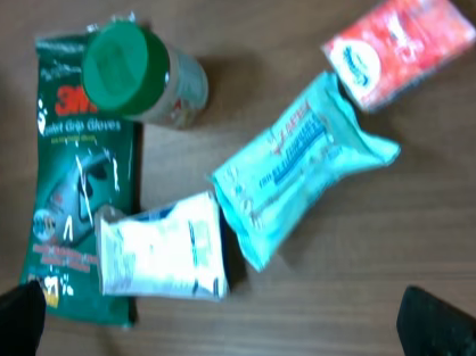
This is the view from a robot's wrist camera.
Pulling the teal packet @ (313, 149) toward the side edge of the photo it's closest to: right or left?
Right
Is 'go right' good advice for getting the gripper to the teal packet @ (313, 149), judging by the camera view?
Yes
